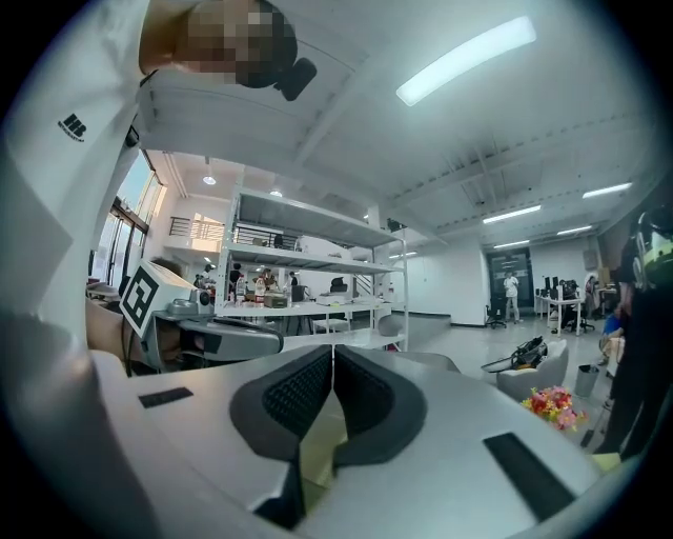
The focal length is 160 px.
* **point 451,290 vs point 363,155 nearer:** point 363,155
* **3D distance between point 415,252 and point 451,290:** 6.6 feet
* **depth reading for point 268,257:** 4.2 feet
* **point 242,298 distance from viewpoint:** 3.2 feet
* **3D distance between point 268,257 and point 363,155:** 6.4 feet
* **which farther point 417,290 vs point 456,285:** point 417,290
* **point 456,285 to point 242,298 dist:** 19.9 feet
